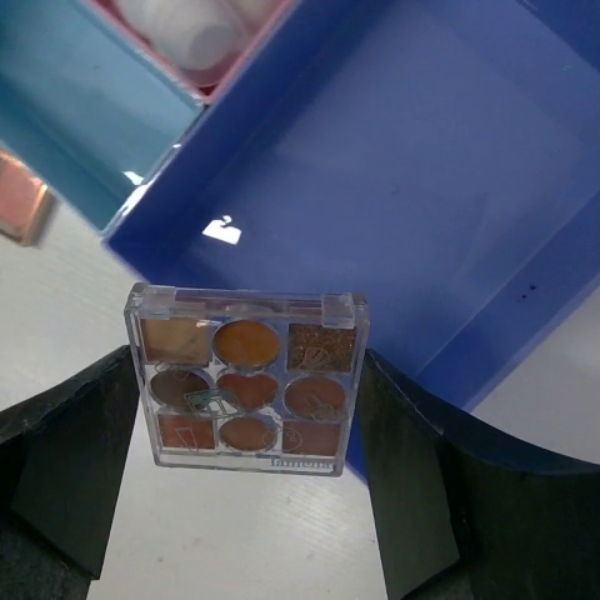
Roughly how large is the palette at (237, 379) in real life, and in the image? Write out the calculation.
Physical size ≈ 6.2 cm
Endpoints: (137, 374), (357, 385)
Size in pixels = √((357 − 137)² + (385 − 374)²) = 220 px
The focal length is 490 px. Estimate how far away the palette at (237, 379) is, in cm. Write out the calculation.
Distance from the camera = focal length × physical size / size in pixels = 490 × 6.2 / 220 = 13.8 cm
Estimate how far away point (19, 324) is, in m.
0.309
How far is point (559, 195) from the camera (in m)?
0.253
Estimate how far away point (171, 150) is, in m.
0.211
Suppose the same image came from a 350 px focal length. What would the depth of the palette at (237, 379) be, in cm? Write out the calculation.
Distance from the camera = focal length × physical size / size in pixels = 350 × 6.2 / 220 = 9.9 cm
